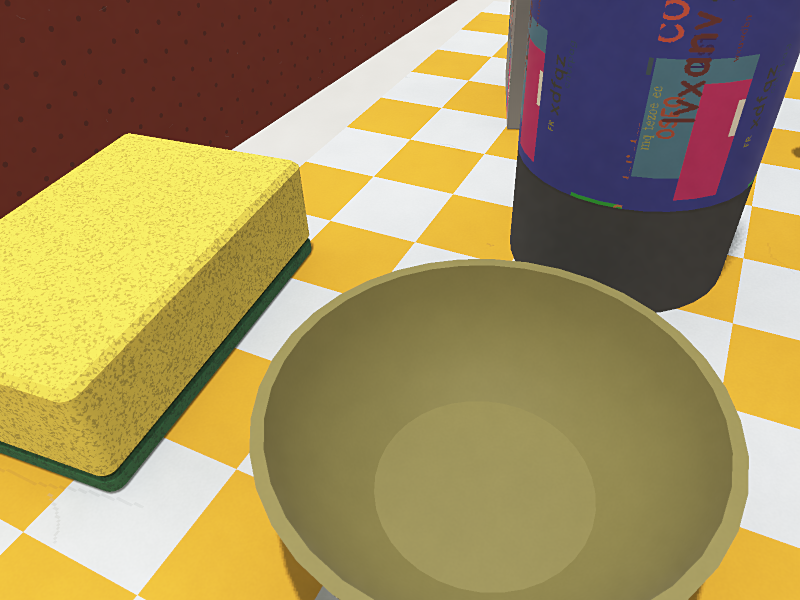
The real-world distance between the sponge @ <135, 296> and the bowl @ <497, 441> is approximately 0.103 m.
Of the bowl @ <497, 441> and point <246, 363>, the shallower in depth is the bowl @ <497, 441>.
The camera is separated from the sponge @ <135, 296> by 0.174 m.
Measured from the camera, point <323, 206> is 0.276 m away.
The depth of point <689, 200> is 0.191 m.
